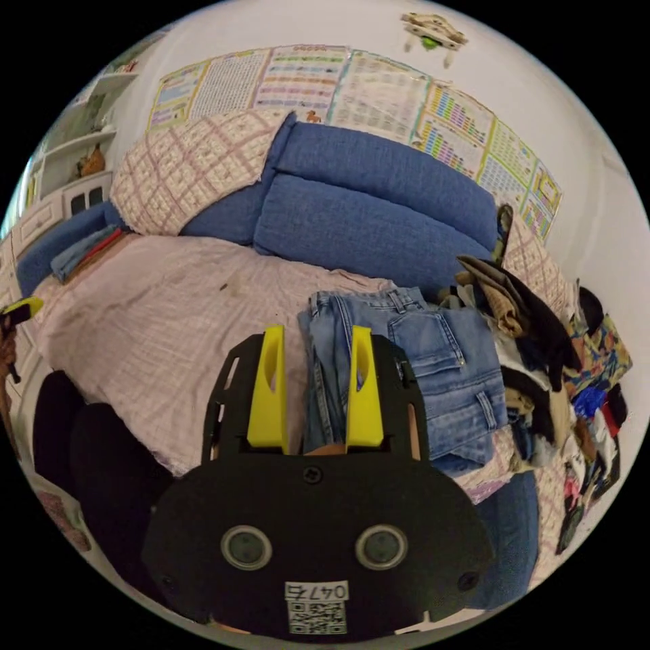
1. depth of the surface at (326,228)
67 cm
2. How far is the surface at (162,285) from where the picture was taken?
48 cm
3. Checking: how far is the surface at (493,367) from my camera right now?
29 cm
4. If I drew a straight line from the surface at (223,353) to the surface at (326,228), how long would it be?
57 cm
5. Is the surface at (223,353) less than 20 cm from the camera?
No
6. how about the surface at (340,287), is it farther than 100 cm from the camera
No
